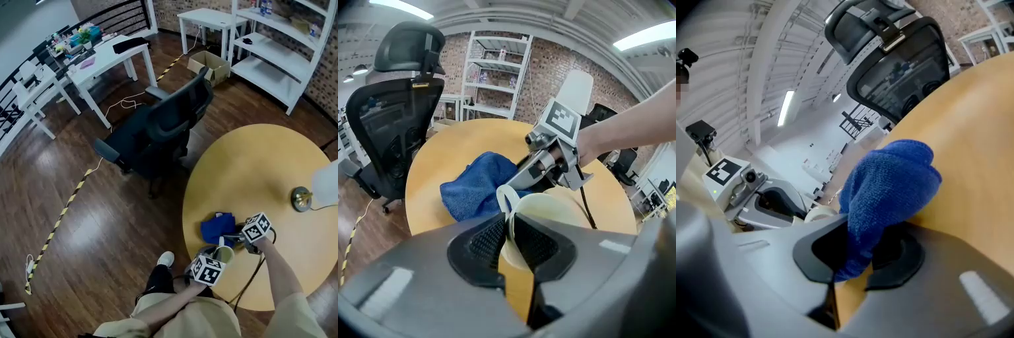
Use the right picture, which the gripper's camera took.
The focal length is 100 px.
### Which is closer to where the photo was taken from, point (913, 166) or point (795, 160)?
point (913, 166)

### What's the depth of point (898, 98) in this frame (cm)? Leave out the unit.
37.2

### So how far away from us is the cloth at (890, 186) in this picture (cm)? Leave out the unit.
6.8

